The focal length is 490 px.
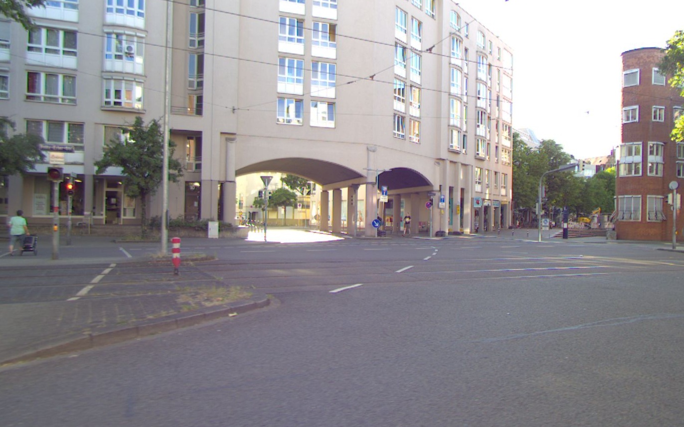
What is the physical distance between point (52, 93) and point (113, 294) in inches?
1050

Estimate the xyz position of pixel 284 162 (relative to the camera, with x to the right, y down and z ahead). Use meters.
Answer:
(-4.87, -4.13, 41.80)

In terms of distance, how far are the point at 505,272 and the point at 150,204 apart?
24546mm

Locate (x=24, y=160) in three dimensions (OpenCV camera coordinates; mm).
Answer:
(-15596, -2519, 24586)

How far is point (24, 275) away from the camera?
996cm

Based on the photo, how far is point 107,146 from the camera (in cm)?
2603

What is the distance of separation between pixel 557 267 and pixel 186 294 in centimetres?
1040

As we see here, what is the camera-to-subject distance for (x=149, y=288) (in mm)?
8683

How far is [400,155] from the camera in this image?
39.0m

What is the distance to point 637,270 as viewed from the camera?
1300cm

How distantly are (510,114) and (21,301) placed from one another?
185ft

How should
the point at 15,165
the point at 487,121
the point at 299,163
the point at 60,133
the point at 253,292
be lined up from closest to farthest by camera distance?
the point at 253,292
the point at 15,165
the point at 60,133
the point at 299,163
the point at 487,121

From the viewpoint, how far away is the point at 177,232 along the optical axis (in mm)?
30192

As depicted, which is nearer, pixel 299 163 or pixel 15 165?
pixel 15 165

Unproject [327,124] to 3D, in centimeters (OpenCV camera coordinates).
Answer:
(-97, -602, 3469)

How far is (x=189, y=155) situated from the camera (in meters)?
33.5

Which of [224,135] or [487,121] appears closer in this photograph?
[224,135]

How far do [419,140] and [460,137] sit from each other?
7.02 m

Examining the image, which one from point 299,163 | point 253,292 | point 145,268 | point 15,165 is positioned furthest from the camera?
point 299,163

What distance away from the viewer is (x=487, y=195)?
171 feet

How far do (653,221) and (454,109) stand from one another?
21723mm

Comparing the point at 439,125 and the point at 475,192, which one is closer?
the point at 439,125

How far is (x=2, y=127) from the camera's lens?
23515 millimetres
